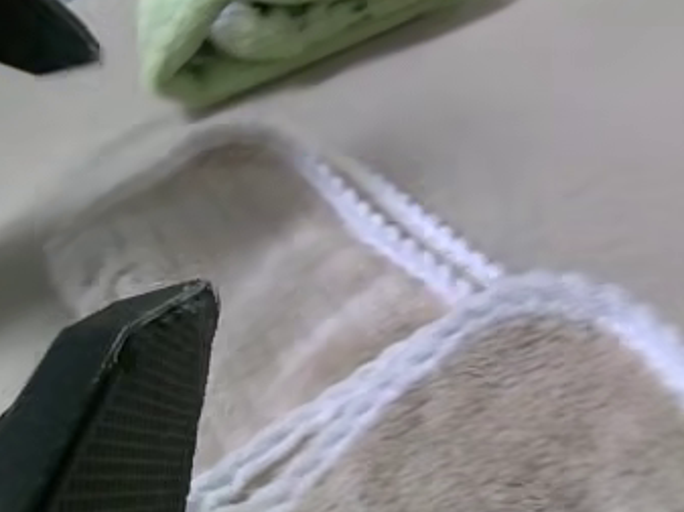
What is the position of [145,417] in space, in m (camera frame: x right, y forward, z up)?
(-0.019, 0.079, -0.015)

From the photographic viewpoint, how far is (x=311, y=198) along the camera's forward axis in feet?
0.97

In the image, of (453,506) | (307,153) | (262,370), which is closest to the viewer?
(453,506)

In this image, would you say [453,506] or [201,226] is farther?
[201,226]

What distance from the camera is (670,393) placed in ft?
0.55

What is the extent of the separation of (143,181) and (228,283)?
11.5 centimetres

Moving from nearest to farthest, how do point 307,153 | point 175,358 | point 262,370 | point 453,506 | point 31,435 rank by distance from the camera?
point 31,435 → point 175,358 → point 453,506 → point 262,370 → point 307,153

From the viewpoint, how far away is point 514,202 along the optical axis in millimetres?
257

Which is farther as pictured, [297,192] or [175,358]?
[297,192]

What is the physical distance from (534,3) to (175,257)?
0.658 feet

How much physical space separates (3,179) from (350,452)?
319 mm

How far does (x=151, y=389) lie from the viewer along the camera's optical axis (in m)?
0.08

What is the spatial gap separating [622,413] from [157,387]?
0.382ft

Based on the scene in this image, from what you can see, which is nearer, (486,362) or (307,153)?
(486,362)

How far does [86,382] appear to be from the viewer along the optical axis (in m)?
0.07

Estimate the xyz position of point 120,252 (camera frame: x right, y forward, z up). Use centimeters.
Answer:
(-8.7, 32.6, 0.1)

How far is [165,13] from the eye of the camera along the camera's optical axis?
0.39 meters

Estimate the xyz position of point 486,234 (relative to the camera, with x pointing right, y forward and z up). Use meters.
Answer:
(0.045, 0.249, 0.007)

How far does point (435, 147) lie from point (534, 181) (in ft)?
0.17

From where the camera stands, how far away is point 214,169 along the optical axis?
0.35 m

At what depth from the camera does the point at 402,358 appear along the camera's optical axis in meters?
0.21

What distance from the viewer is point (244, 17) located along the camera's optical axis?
380mm
